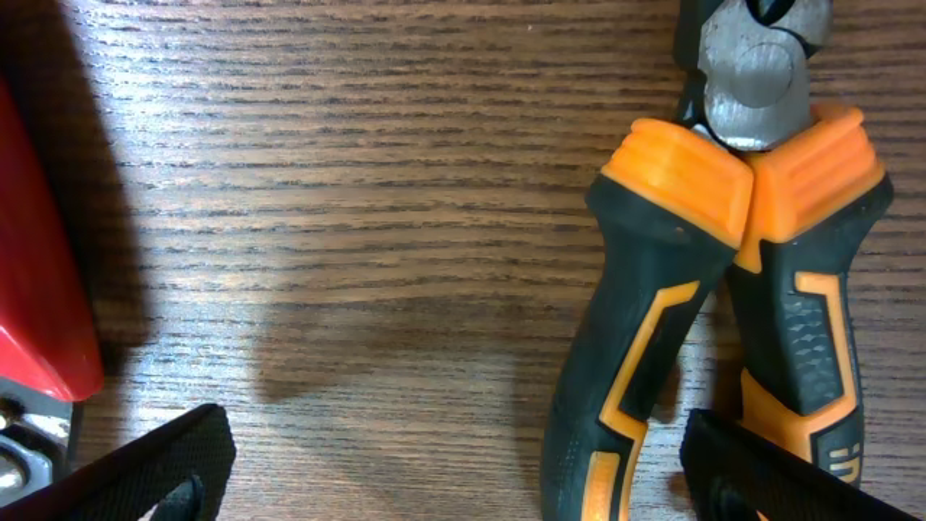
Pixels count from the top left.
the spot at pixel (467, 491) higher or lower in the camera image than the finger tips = lower
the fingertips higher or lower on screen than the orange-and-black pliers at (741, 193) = lower
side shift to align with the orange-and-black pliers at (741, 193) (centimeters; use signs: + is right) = +4.0
